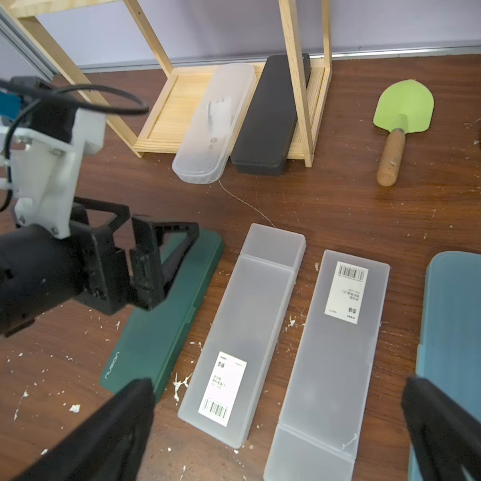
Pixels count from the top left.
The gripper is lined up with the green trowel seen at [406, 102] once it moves 19.4 cm right and 8.1 cm up.
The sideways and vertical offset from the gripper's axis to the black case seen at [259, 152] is 1.3 cm left and 2.6 cm up.
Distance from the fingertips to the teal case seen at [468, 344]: 23.9 cm.
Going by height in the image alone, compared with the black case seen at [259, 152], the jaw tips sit lower.
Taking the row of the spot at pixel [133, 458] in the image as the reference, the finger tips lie above it.
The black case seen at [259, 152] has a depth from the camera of 36.2 cm.
